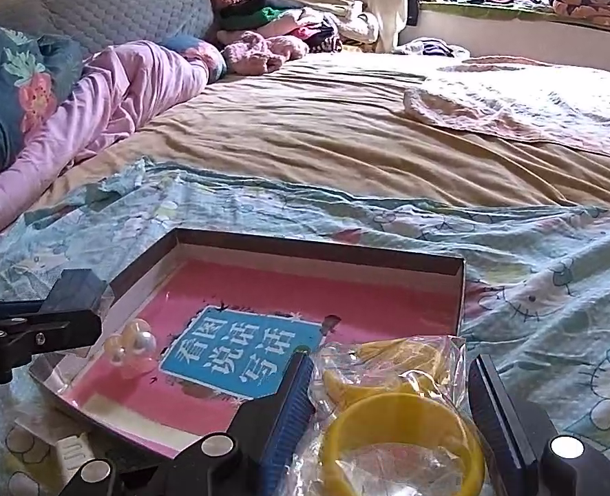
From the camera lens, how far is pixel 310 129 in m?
0.81

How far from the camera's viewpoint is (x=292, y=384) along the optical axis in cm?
9.7

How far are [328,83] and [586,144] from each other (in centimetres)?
79.0

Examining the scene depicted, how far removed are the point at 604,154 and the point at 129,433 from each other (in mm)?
757

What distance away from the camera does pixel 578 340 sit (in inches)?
10.37

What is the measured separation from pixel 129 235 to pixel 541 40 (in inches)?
106.13

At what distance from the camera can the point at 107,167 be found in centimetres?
84.4

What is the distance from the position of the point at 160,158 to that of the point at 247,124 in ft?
0.72

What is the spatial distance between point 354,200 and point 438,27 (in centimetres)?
252.4

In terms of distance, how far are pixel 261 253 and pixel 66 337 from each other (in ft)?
0.81

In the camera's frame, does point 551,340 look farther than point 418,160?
No

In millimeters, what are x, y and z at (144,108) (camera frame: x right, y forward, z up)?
(-458, 1075, 380)

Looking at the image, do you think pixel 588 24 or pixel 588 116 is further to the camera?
pixel 588 24

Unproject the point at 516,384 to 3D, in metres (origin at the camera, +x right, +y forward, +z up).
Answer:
(0.137, 0.243, -0.091)

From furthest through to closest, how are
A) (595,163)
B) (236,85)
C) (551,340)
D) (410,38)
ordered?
1. (410,38)
2. (236,85)
3. (595,163)
4. (551,340)

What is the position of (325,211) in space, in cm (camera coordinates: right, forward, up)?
(2.5, 52.6, 4.6)

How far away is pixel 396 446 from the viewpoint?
3.30 inches

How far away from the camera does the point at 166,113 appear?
3.890ft

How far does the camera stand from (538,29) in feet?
7.03

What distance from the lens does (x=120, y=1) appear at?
1.55m

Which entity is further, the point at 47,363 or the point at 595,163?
the point at 595,163

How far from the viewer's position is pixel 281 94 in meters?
1.15

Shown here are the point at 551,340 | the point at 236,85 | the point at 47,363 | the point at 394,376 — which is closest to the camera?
the point at 394,376
